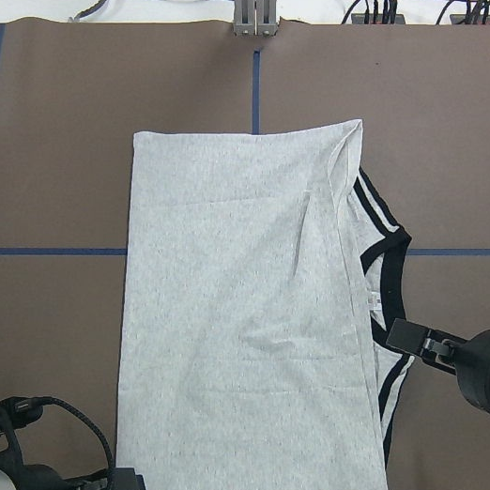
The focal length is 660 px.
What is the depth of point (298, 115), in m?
0.978
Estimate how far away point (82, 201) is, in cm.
92.6
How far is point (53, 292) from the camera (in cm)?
87.6
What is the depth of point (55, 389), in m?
0.828
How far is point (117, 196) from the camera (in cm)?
93.1
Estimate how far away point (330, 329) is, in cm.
85.6
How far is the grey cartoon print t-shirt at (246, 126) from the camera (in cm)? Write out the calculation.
Physical span ≈ 32.3 cm
Edges: (133, 133), (359, 119)
Apparent span = √((359 - 133)² + (133 - 119)²) = 226 px
Depth = focal length × physical span / apparent span = 660 × 32.3 / 226 = 94.3 cm
